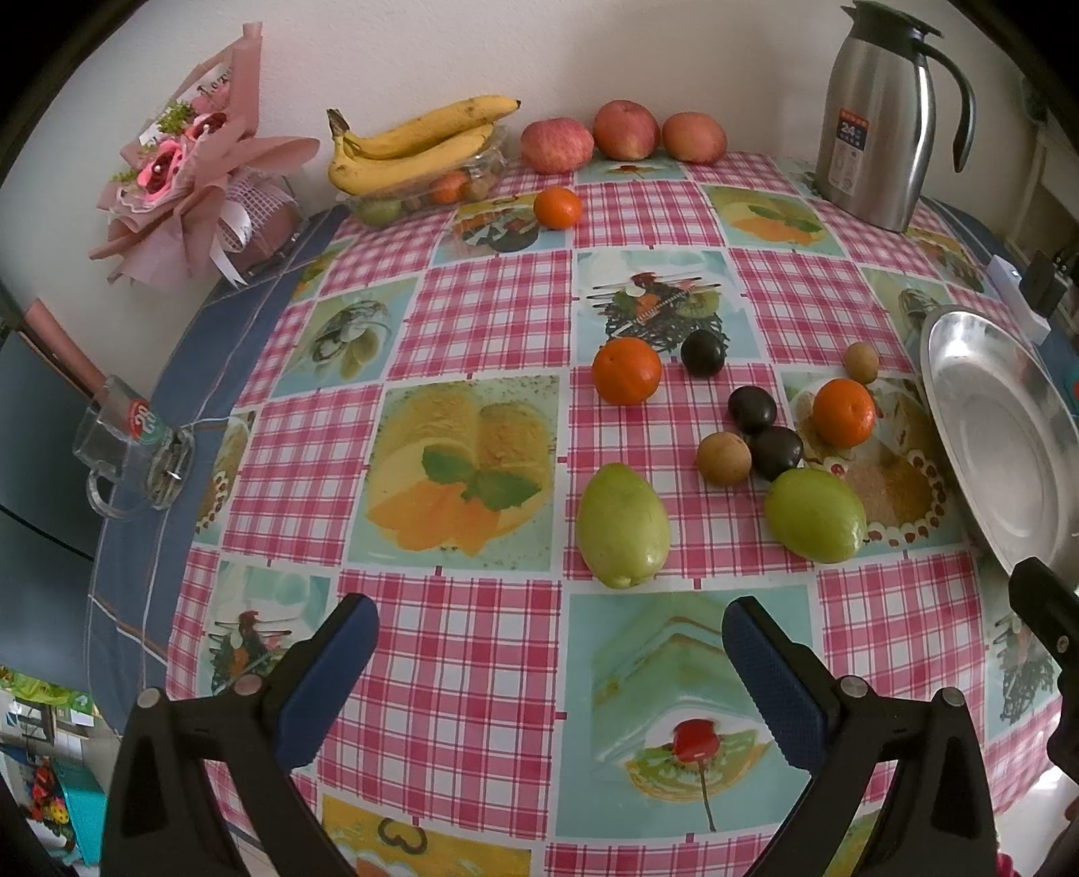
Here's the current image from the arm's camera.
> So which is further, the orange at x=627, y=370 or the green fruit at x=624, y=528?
orange
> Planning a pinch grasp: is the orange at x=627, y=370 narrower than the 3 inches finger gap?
Yes
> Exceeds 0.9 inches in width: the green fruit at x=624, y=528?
Yes
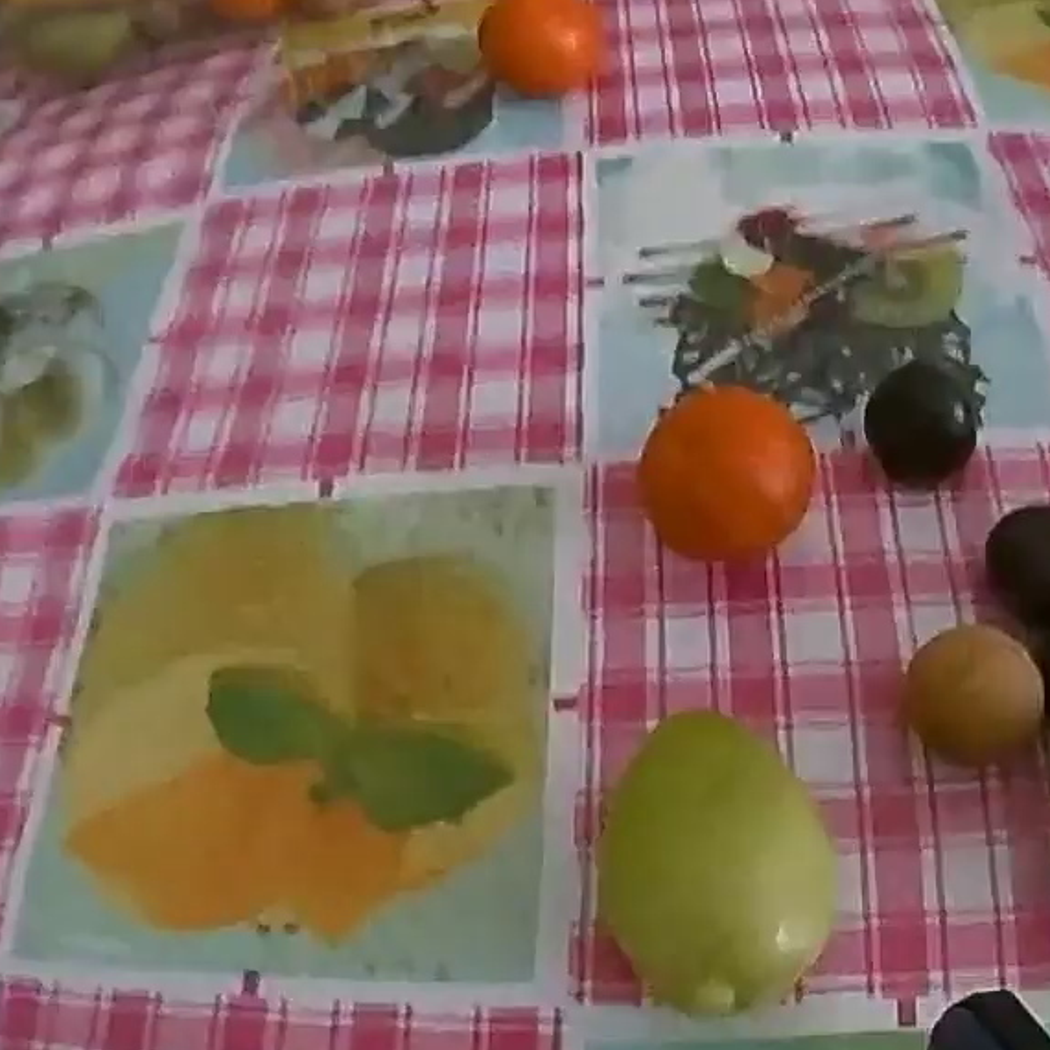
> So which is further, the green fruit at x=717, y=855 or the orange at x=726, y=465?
orange
